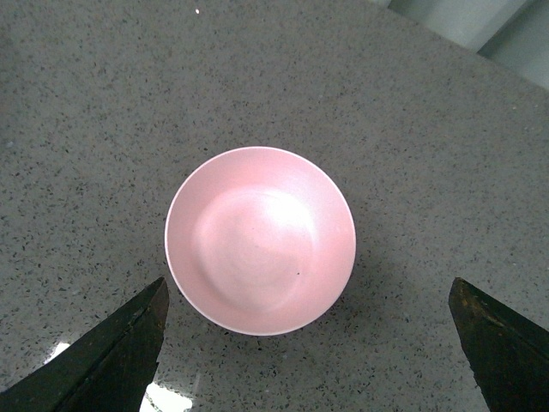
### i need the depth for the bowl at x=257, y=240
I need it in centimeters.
25.7

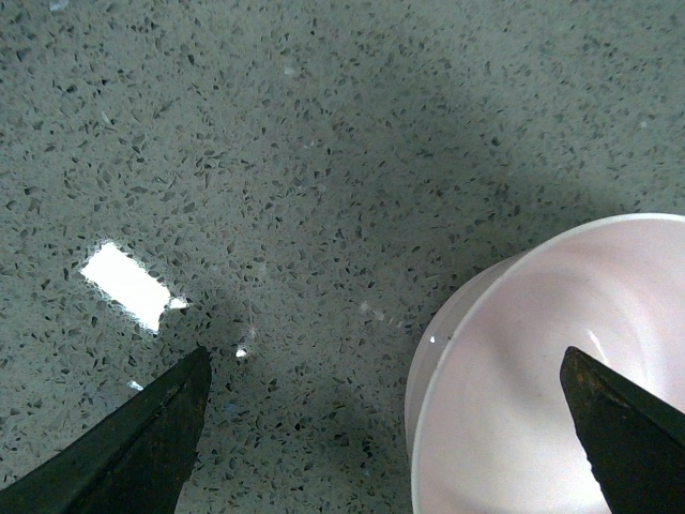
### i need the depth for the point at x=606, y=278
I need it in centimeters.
14.2

